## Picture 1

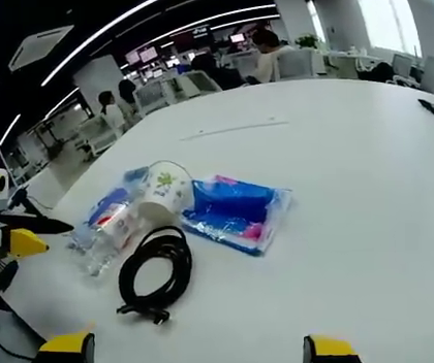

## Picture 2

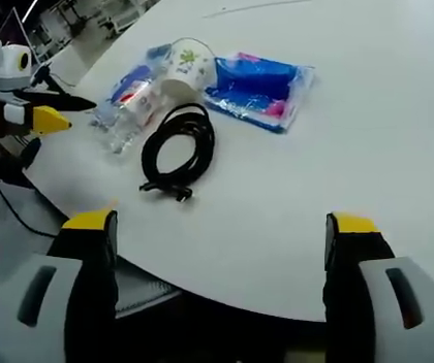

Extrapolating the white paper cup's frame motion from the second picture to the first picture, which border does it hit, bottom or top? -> Bottom.
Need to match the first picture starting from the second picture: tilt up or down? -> Up.
